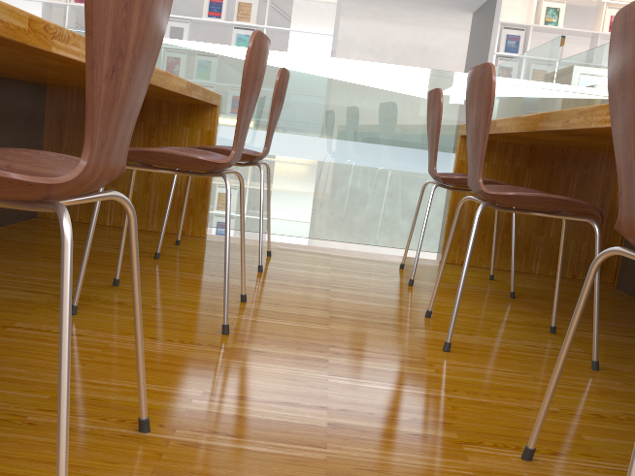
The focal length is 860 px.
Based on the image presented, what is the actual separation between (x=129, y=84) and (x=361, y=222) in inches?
112

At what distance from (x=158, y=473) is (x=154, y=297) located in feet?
3.92

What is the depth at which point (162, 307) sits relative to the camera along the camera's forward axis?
7.15 ft

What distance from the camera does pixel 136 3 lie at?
95 cm

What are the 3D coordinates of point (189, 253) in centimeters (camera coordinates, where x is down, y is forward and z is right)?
(6, 317, -47)

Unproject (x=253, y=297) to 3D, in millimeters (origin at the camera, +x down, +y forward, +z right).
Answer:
(171, 2473, -184)

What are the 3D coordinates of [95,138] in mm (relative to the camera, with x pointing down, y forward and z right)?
(-111, 956, -246)

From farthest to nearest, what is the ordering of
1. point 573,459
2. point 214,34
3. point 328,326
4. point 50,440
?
point 214,34
point 328,326
point 573,459
point 50,440

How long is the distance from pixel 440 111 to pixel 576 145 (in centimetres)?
60

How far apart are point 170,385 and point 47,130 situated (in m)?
2.38

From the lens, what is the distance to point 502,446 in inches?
56.4

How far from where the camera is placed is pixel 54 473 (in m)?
1.09

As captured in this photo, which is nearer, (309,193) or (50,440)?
(50,440)

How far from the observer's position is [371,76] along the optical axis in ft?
12.3

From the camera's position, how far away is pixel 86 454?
1170mm

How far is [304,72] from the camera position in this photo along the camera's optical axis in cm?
374

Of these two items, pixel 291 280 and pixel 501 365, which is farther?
pixel 291 280

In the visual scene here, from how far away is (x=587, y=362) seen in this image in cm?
216

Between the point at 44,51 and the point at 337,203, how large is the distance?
242 centimetres

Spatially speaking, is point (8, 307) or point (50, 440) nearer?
point (50, 440)

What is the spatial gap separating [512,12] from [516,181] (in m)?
6.45

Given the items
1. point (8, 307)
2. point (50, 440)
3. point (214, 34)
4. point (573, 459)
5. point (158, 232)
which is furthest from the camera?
point (214, 34)

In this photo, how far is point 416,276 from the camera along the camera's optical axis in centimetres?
329
